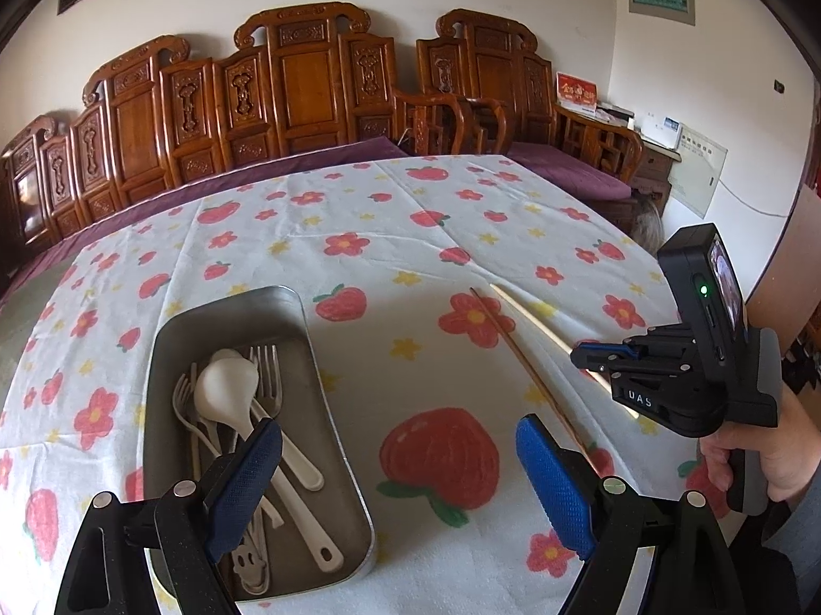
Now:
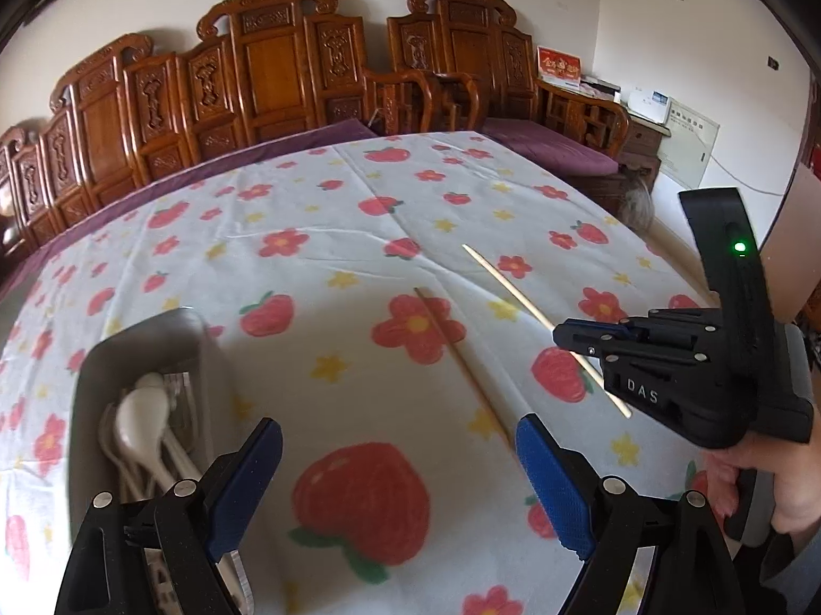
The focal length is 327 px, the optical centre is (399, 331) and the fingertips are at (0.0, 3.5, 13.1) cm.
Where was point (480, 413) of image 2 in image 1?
[532, 386]
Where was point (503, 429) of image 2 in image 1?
[553, 399]
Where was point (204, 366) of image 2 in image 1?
[309, 334]
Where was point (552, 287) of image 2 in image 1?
[580, 293]
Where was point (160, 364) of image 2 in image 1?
[237, 340]
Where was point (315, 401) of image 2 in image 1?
[395, 374]
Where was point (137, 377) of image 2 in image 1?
[213, 351]
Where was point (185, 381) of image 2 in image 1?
[271, 354]
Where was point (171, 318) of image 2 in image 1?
[259, 296]
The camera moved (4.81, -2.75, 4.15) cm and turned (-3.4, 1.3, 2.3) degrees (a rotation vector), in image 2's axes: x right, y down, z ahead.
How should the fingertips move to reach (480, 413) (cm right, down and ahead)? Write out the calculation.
Same point in image 1: (532, 386)
Lens distortion: small
Corrected for the turn = (532, 386) rotated by (3.4, -1.3, -2.3) degrees = (524, 361)
Shift in y = 361 - 413 = -52 px
Pixels from centre = 361 - 331 = 30 px
Depth = (focal length * move down - pixels from centre * move ahead) / shift = (327 * (-2.75) - 30 * 4.15) / (-52) = (-899.25 - 124.5) / (-52) = -1023.75 / (-52) = 19.7 cm
Right of the camera: about 5.0 cm
Down from the camera: about 5.1 cm
Offset = (right, down, depth) - fingertips = (5.0, 5.1, 19.7) - (0.0, 3.5, 13.1) = (5.0, 1.6, 6.6) cm
Would closing now pinch that exact spot? no
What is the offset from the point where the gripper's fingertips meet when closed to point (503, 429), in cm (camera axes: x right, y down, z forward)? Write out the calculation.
Same point in image 1: (553, 399)
Lens distortion: significant, but it mostly cancels in the depth
Corrected for the turn = (553, 399) rotated by (3.4, -1.3, -2.3) degrees = (545, 372)
Shift in y = 372 - 429 = -57 px
Pixels from centre = 372 - 331 = 41 px
Depth = (focal length * move down - pixels from centre * move ahead) / shift = (327 * (-2.75) - 41 * 4.15) / (-57) = (-899.25 - 170.15) / (-57) = -1069.4 / (-57) = 18.8 cm
Right of the camera: about 6.4 cm
Down from the camera: about 6.0 cm
Offset = (right, down, depth) - fingertips = (6.4, 6.0, 18.8) - (0.0, 3.5, 13.1) = (6.4, 2.5, 5.7) cm
Would closing now pinch that exact spot? no
